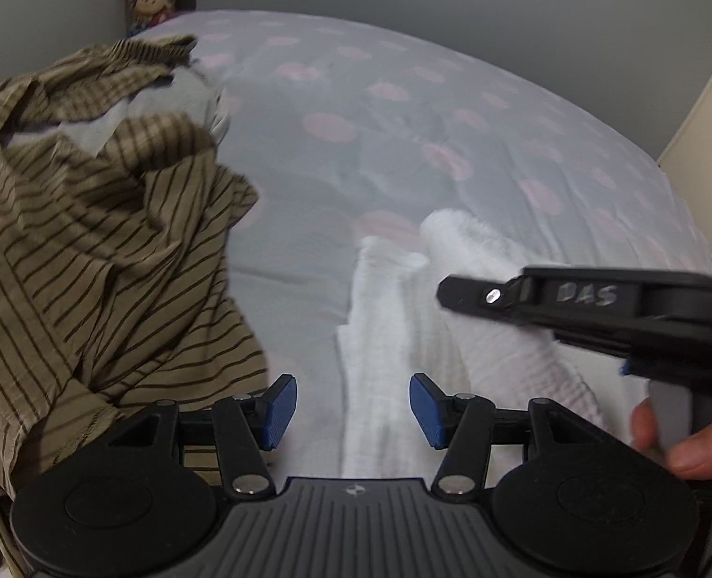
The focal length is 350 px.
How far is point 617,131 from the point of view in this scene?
2.901ft

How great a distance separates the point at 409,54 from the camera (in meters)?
0.649

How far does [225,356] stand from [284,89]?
1.272 feet

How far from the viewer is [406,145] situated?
39.6cm

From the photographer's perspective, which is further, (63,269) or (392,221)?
(392,221)

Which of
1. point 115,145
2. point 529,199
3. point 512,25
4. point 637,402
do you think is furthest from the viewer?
point 512,25

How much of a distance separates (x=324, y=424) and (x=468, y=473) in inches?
5.98

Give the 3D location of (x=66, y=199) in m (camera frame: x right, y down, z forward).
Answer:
(-0.182, -0.058, 0.161)

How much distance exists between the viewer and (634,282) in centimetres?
9.8

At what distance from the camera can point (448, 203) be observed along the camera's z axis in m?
0.349

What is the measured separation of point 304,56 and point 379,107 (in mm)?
212

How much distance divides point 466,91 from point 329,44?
0.286 meters

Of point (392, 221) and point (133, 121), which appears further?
point (392, 221)

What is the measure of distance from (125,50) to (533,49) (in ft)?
3.522

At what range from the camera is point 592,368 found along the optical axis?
27.1 cm

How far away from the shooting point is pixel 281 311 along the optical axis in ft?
0.784

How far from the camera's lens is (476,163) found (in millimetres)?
414

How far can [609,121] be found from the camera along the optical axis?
880 millimetres

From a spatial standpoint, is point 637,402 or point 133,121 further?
point 637,402

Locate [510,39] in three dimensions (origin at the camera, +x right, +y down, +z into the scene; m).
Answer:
(0.466, -0.761, 0.789)

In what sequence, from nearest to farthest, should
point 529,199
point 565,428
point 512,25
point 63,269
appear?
point 565,428, point 63,269, point 529,199, point 512,25

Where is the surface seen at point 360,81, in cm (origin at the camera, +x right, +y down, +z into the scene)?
(0.7, -32.8, 48.6)

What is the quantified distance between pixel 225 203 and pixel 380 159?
0.187 metres
